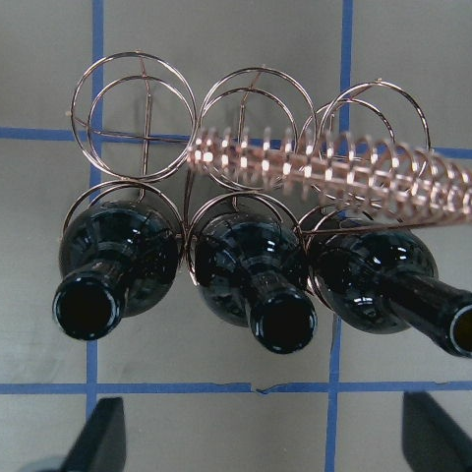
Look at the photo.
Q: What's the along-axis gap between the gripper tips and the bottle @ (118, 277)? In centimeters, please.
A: 3.5 centimeters
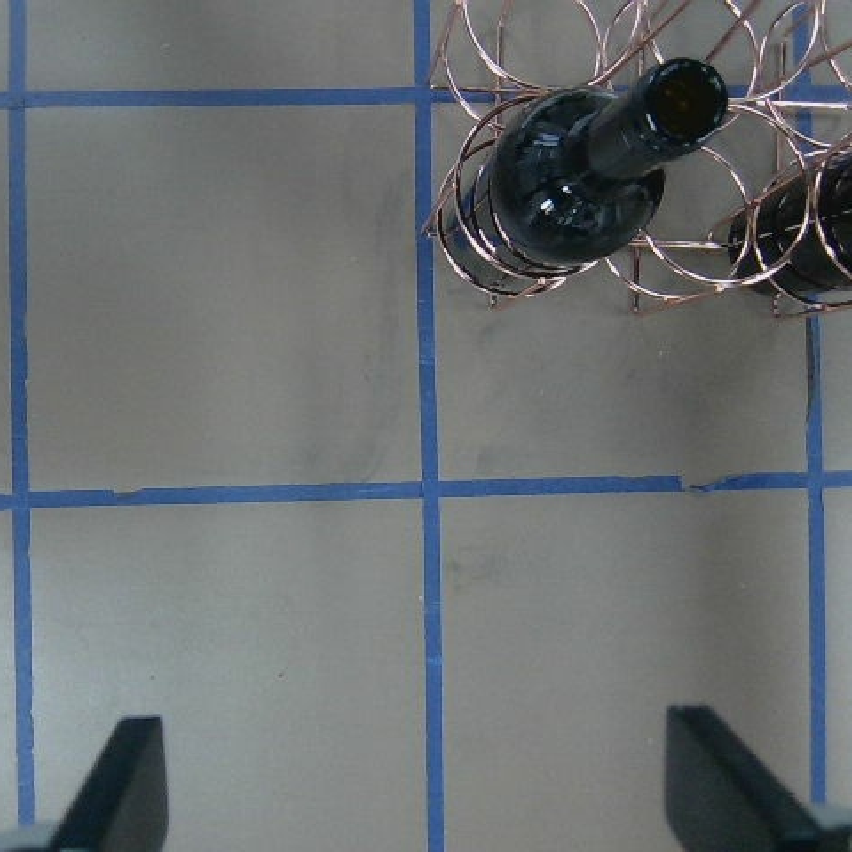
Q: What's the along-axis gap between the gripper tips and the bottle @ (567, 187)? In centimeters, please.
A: 16.9 centimeters
